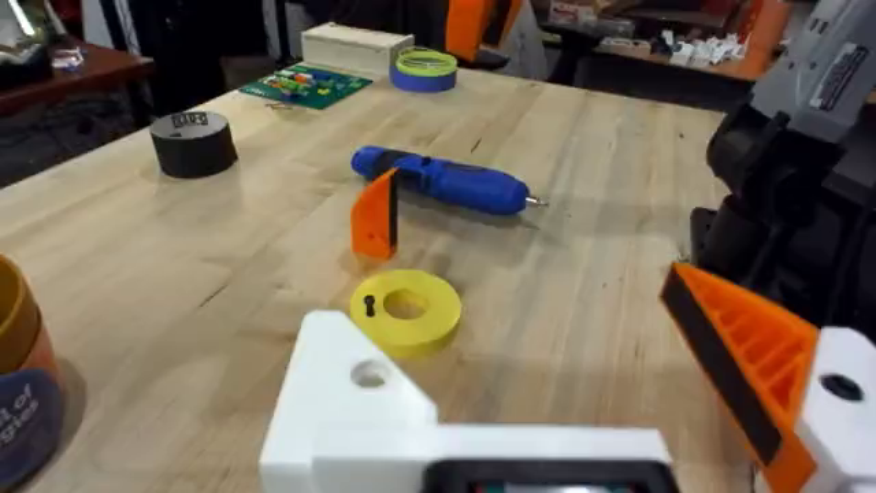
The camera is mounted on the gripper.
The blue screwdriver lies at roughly 21.1in from the camera.
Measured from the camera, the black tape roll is 21.9in away.
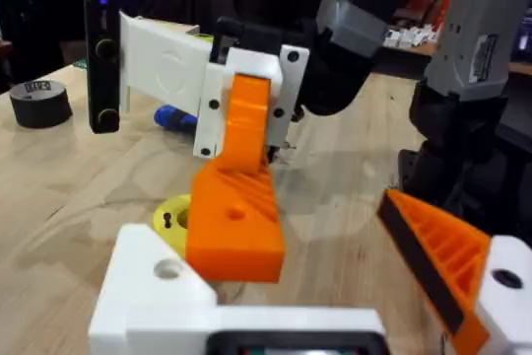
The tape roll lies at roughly 21.9in from the camera.
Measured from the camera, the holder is 14.8in away.
